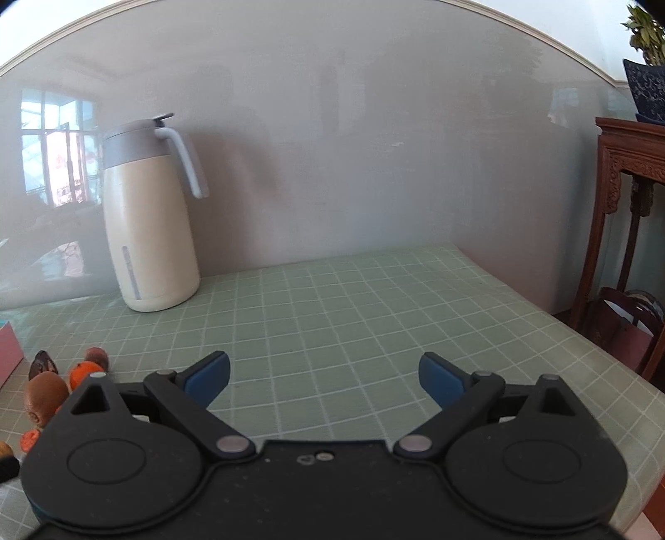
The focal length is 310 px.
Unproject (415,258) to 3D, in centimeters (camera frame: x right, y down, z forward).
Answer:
(15.3, -4.2, 51.9)

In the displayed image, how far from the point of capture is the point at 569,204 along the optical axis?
2.077 feet

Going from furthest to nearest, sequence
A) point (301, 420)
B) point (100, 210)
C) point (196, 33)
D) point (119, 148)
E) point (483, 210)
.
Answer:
point (483, 210) → point (100, 210) → point (196, 33) → point (119, 148) → point (301, 420)

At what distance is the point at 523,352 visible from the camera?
0.26m

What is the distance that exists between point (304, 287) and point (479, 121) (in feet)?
1.56

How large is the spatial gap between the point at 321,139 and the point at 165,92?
0.911ft

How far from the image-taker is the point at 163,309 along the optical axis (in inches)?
15.24

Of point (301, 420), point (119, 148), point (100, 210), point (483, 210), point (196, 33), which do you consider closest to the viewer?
point (301, 420)

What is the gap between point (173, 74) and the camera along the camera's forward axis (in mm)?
374

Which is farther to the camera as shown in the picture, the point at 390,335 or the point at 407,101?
the point at 407,101

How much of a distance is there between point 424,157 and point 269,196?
0.29 m

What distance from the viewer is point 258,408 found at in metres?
0.23

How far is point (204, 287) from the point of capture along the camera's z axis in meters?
0.45

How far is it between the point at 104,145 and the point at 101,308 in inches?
9.91

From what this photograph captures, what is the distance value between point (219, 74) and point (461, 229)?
21.05 inches

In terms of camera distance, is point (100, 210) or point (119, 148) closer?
point (119, 148)

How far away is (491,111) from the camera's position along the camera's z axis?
0.50 meters

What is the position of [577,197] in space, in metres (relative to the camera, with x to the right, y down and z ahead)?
(0.707, -0.241, 0.633)

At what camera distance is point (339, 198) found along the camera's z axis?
1.686 feet

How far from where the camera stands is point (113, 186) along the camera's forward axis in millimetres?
324

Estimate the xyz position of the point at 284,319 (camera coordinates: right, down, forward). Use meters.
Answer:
(-0.049, 0.042, 0.360)

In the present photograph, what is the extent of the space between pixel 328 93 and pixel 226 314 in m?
0.38

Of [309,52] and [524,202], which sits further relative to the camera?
[524,202]
